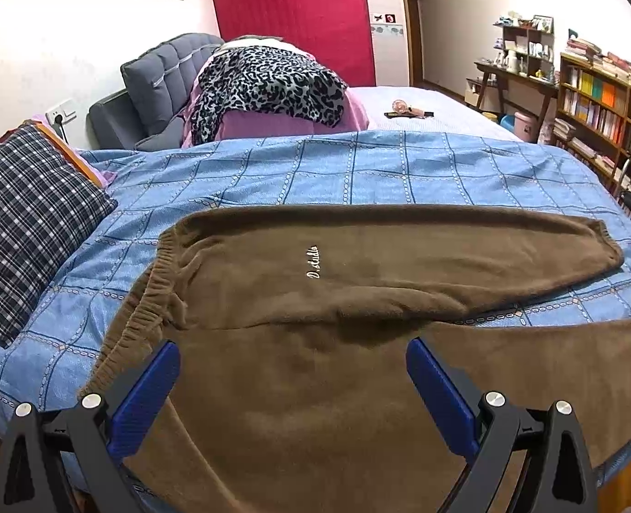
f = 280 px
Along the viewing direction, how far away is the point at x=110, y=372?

8.7in

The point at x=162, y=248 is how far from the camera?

15.2in

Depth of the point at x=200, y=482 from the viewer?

6.7in

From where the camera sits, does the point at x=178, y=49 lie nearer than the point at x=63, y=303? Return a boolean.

False

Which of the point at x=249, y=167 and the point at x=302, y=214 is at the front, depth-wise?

The point at x=302, y=214

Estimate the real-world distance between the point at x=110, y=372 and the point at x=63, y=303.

10.4in

